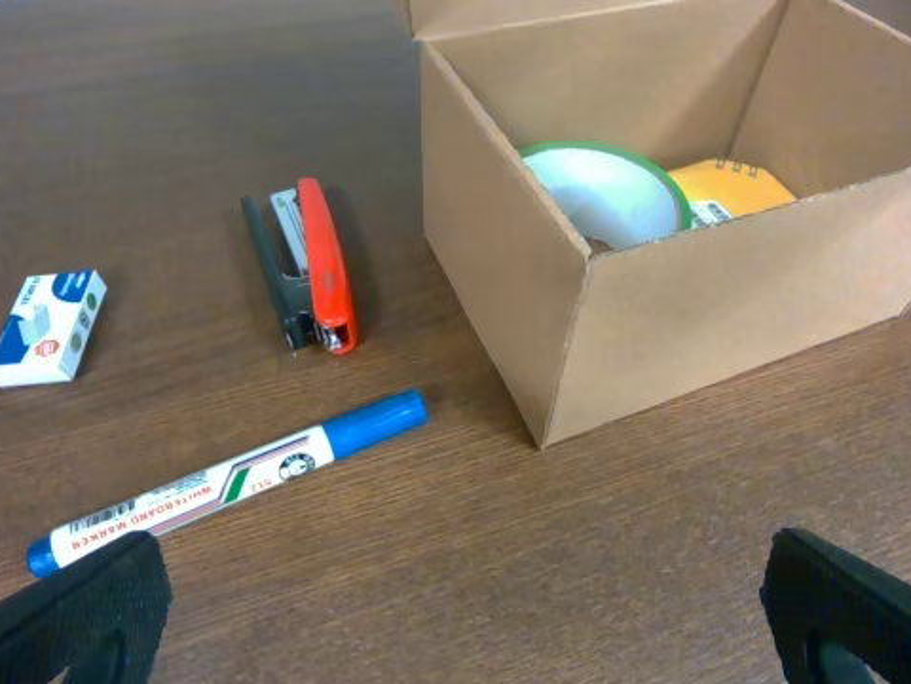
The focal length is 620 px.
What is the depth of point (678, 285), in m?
0.189
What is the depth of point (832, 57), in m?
0.281
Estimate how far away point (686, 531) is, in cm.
22.2
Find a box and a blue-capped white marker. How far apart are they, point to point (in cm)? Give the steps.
Box: at (52, 316), depth ~ 25.4 cm
Blue-capped white marker: at (238, 477), depth ~ 21.4 cm
Difference in the image plane ~ 11.0 cm
Depth difference = 25.4 - 21.4 = 4.0 cm
Distance = sqrt(difference in the image plane**2 + depth difference**2) = sqrt(11.0**2 + 4.0**2) = 11.7 cm
